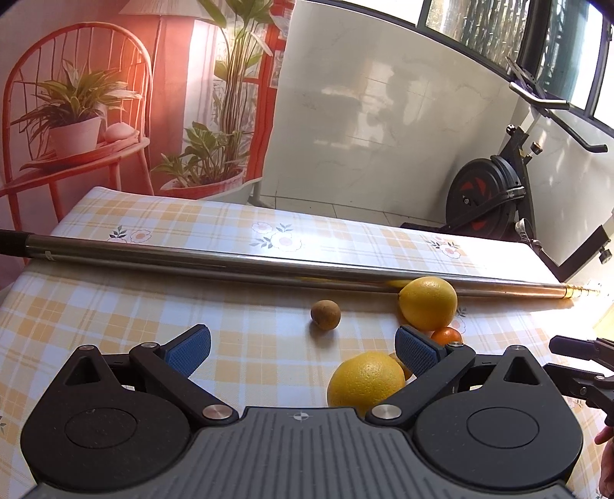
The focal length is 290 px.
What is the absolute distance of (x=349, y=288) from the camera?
298 mm

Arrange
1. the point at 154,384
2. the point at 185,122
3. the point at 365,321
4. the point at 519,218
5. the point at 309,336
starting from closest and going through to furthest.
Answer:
the point at 154,384
the point at 309,336
the point at 365,321
the point at 185,122
the point at 519,218

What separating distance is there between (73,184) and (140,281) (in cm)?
55.1

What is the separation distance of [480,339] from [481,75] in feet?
4.770

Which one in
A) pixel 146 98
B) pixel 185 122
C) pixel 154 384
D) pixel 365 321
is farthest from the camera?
pixel 185 122

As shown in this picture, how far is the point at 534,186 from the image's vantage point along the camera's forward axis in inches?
40.06

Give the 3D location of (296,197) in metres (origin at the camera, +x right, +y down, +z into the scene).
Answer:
(-0.025, -0.317, 1.441)

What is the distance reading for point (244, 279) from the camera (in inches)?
10.92

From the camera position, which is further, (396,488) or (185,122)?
(185,122)

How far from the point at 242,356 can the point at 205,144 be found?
0.803 meters

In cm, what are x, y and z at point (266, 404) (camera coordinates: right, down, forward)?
(-2.7, 10.9, 19.5)

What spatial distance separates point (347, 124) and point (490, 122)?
32.21 inches

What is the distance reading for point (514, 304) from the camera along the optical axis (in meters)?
0.344

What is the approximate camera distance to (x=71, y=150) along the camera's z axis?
490 millimetres

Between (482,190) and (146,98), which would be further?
(482,190)

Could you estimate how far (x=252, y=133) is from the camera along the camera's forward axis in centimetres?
95.8

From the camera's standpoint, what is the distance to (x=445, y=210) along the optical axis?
138.7 cm

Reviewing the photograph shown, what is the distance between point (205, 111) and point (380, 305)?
2.554ft

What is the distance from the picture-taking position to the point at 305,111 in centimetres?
115.7

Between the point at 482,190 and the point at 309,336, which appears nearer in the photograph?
the point at 309,336

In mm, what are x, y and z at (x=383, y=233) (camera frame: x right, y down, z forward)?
(123, -39, 423)

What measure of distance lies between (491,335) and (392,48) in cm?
125.4

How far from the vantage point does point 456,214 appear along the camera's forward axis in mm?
1289
